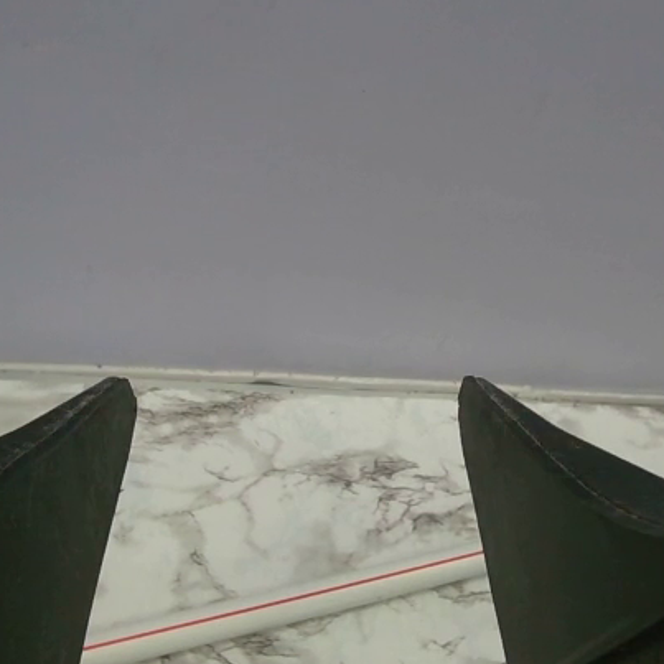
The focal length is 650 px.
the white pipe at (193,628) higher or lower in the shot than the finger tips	lower
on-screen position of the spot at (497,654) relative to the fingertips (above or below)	below
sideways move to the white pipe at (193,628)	0.085 metres left
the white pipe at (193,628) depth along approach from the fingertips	0.037 metres
